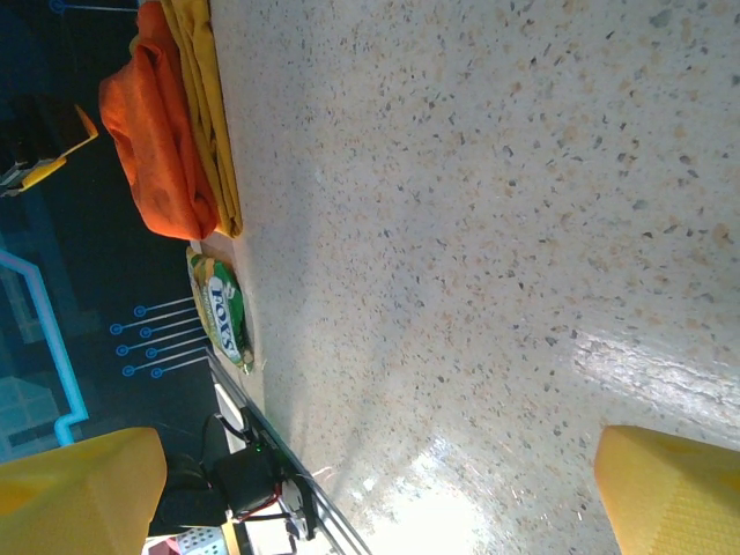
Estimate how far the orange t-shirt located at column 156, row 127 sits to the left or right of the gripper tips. 17.9 centimeters to the left
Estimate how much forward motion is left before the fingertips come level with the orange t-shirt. approx. 31.6 centimeters
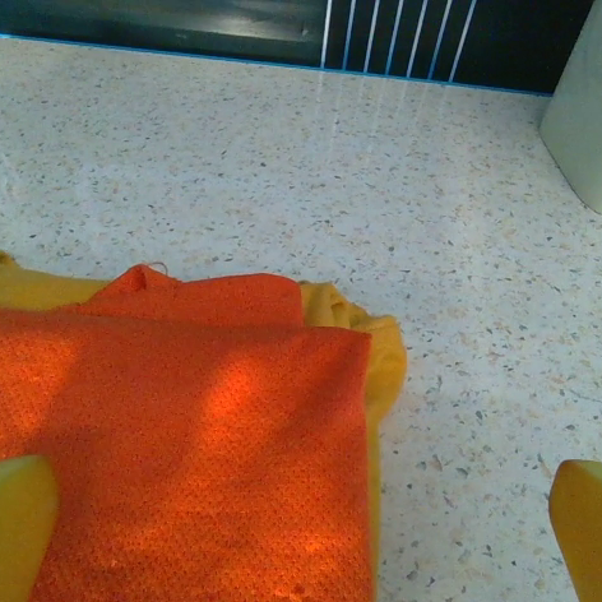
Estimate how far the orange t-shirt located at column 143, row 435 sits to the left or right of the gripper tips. 3.8 centimeters to the left
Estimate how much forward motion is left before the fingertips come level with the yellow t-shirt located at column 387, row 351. approx. 9.1 centimeters
